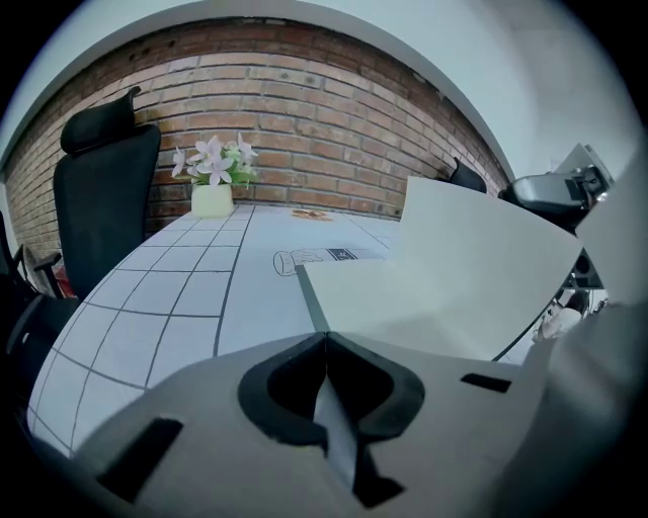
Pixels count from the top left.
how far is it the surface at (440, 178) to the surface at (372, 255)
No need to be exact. It's about 0.76 meters.
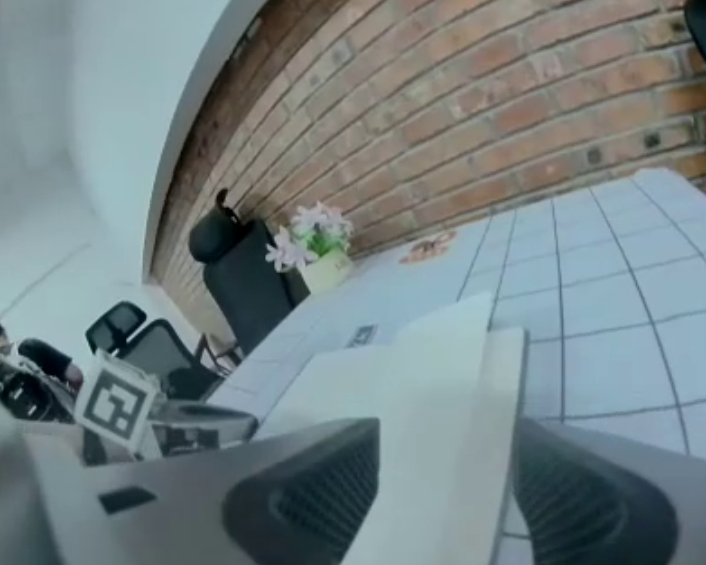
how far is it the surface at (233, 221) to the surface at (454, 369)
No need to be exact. It's about 0.86 meters.
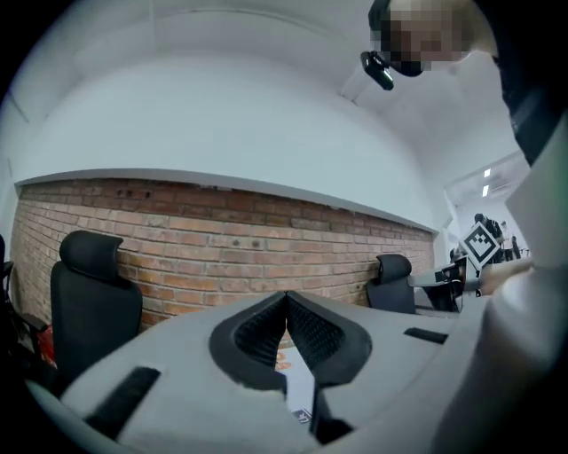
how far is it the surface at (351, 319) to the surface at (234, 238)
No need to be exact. It's about 0.55 meters.
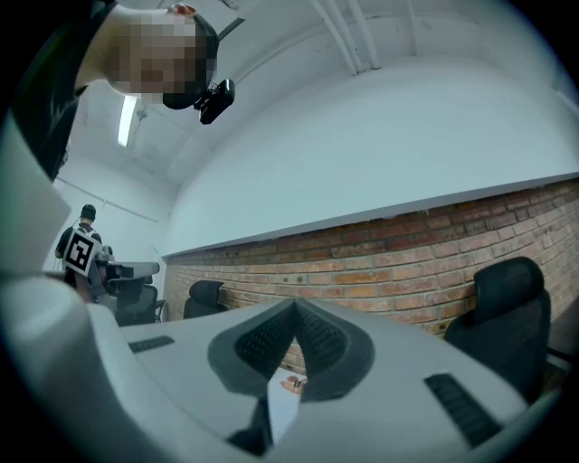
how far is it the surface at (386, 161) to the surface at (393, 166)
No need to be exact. It's about 0.04 meters.
